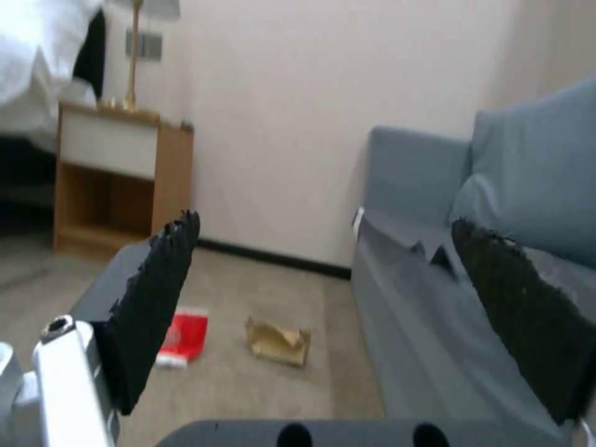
Q1. Work out how far the point at (x=287, y=113) is from the point at (x=183, y=336). Report lengths in meters.
A1. About 0.992 m apart.

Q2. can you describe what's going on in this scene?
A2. it's a room with a light-coloured wall, a grey sofa on the right and a wooden nightstand with a lamp on the left. a red and white item and a crumpled brown one are lying on the carpet, and the dark gripper fingers are in the foreground. part of what looks like a bed with white bedding shows at the upper left.

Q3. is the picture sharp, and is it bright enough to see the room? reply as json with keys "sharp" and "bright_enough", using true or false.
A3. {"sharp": false, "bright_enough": true}

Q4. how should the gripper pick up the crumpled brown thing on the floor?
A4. gently, pinching a raised edge

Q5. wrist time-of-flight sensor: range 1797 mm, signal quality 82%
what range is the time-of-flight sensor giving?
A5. 1797 mm

